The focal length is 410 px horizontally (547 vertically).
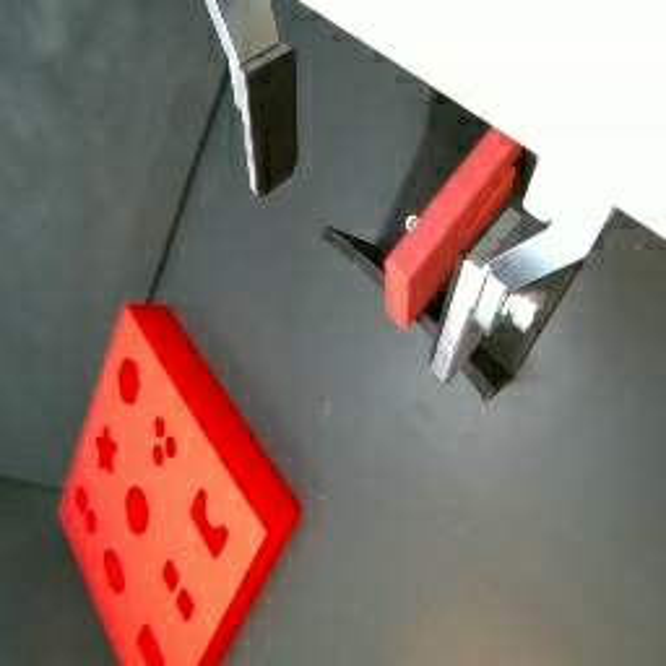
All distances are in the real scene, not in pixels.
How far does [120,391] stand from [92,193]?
15.3 centimetres

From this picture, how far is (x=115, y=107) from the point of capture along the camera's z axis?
1.255 ft

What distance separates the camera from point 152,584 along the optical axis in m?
0.386

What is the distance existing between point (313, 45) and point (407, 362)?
21.5cm

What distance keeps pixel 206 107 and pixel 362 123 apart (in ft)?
0.555

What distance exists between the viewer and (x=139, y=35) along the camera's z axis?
36.4 centimetres

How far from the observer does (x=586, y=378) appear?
0.242 m

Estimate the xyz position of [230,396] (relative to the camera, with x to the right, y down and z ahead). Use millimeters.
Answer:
(-93, 45, 399)

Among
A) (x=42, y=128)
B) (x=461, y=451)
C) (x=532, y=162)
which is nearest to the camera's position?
(x=532, y=162)

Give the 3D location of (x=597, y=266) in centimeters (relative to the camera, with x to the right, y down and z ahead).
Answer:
(16.1, -3.1, 23.8)

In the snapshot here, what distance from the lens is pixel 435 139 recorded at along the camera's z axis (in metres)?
0.282

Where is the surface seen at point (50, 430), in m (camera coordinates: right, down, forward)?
(-0.336, 0.087, 0.494)

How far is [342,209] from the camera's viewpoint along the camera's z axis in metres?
0.330

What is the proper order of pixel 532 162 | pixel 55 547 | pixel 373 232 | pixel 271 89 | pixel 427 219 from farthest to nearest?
pixel 55 547 > pixel 373 232 > pixel 532 162 > pixel 427 219 > pixel 271 89

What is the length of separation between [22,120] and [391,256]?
377mm

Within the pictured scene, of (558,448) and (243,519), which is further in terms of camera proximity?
(243,519)

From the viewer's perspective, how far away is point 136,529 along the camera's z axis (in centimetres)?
40.5

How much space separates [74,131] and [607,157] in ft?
1.462

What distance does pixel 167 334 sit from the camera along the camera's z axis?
0.414 metres

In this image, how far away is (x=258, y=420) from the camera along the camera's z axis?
1.246 feet

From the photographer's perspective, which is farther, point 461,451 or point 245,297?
point 245,297

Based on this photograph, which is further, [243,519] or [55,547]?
[55,547]

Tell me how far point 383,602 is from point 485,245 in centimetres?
27.4
